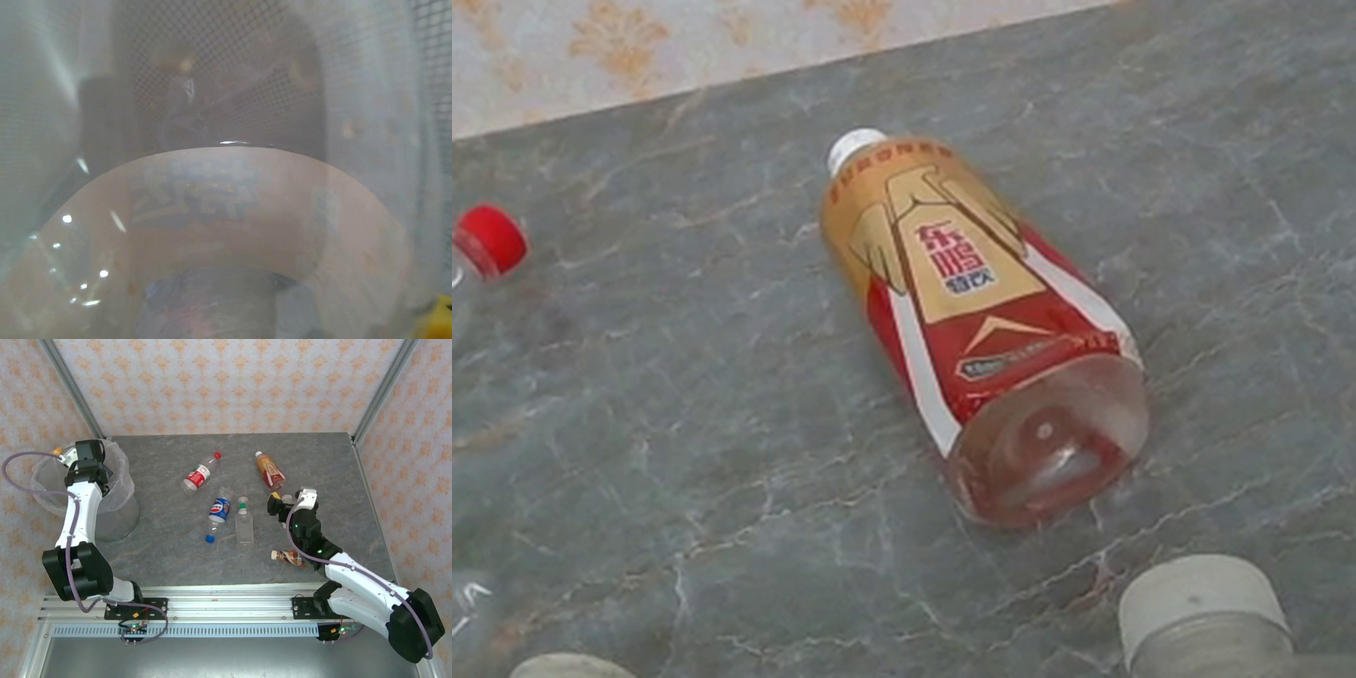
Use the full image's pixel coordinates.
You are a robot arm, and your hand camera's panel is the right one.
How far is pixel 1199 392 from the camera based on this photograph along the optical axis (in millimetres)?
350

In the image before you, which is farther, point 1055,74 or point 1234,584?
point 1055,74

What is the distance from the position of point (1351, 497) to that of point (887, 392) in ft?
0.526

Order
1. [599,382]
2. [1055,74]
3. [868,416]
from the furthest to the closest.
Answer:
1. [1055,74]
2. [599,382]
3. [868,416]

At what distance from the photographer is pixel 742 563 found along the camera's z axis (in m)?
0.347

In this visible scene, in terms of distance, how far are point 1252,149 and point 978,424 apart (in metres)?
0.219

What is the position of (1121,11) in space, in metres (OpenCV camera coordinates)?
(0.117, -0.177, 0.538)

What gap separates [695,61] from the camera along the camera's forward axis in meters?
0.582

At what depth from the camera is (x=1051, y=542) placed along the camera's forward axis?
32.4 cm

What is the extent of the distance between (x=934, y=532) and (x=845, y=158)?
0.160 metres

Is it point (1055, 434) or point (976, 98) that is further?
point (976, 98)

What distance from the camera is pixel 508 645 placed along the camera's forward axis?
347mm

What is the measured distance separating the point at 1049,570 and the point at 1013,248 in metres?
0.101

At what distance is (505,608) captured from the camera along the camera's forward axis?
1.173ft

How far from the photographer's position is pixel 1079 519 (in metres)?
0.328

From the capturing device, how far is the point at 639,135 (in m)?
0.564

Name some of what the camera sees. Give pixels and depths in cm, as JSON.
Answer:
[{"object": "orange-labelled bottle", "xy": [978, 327], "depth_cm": 30.9}, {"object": "white-capped bottle", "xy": [1201, 616], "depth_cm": 25.0}]

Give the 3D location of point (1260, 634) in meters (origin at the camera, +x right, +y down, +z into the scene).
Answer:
(0.084, 0.069, 0.251)
